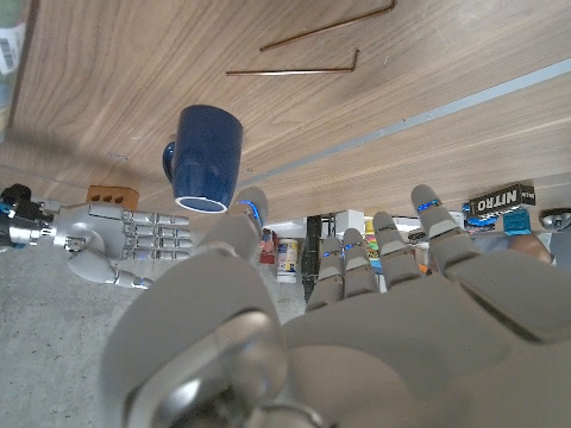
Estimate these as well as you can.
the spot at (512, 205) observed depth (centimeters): 59
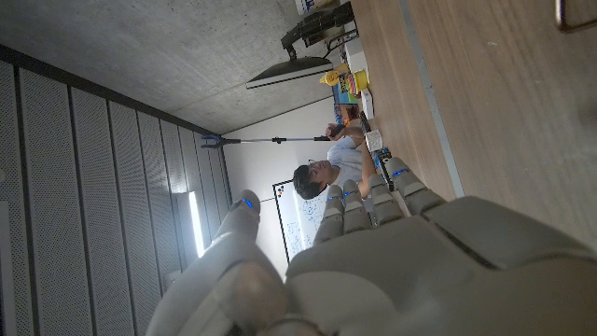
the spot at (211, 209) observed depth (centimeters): 214
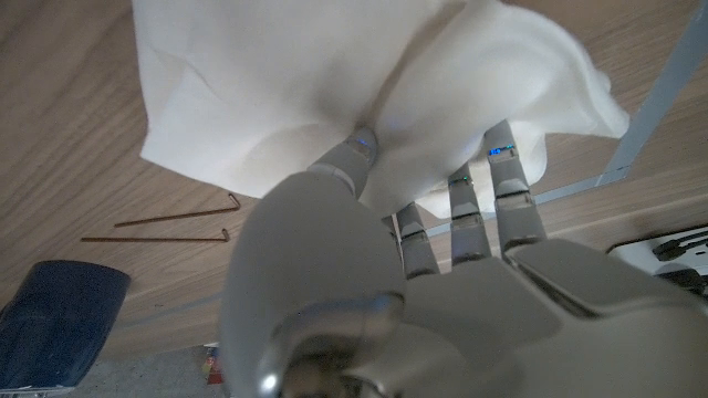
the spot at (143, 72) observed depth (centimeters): 10
